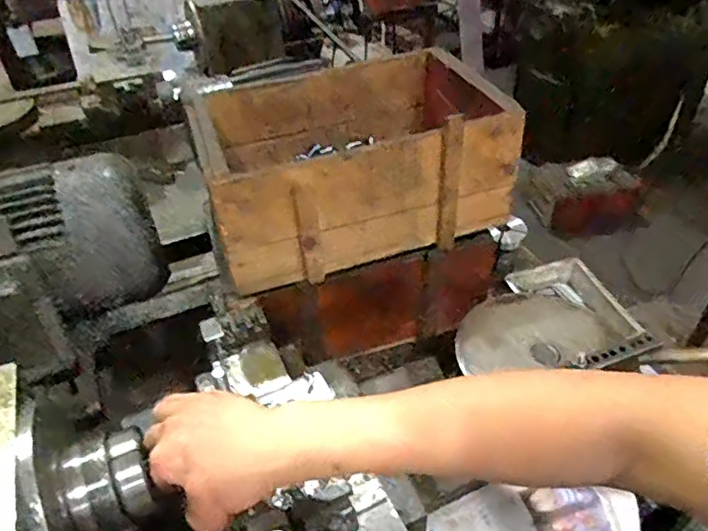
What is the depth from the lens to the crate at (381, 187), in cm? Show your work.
Edge pixels: (206, 187), (524, 126)
Real size across the line of sight ≈ 41.3 cm
Size in pixels = √((524 − 206)² + (187 − 126)²) = 324 px
Focal length ≈ 550 px
Distance from the camera = focal length × real size / size in pixels = 550 × 41.3 / 324 = 70.1 cm
